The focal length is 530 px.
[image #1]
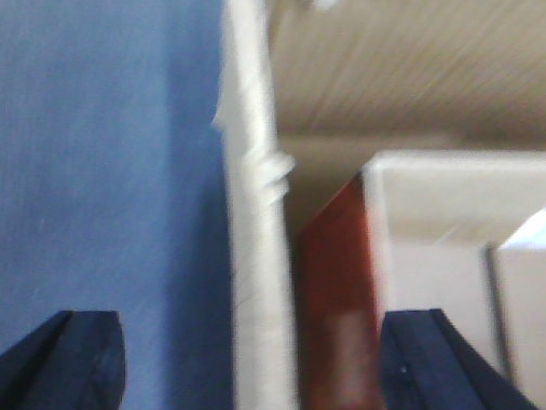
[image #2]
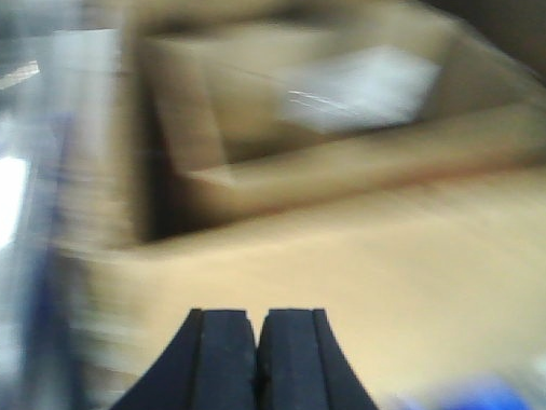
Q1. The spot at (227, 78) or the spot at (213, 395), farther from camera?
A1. the spot at (227, 78)

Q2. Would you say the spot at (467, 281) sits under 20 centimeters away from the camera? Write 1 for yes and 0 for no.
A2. 0

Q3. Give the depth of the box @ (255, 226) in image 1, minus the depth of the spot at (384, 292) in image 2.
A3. -12.3 centimeters

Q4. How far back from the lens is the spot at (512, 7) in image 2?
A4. approx. 44.5 centimeters

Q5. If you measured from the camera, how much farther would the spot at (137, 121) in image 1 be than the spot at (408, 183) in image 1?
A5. approx. 13.1 centimeters

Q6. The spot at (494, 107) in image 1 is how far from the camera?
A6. approx. 34.7 centimeters

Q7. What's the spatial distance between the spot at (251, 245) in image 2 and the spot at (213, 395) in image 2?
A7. approx. 16.1 centimeters

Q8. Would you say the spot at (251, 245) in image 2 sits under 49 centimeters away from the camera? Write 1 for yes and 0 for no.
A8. 1

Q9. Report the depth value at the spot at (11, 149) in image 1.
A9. approx. 35.2 centimeters

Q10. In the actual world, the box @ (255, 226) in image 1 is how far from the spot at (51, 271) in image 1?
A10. approx. 21.5 centimeters

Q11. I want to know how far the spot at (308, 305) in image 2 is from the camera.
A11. approx. 28.5 centimeters

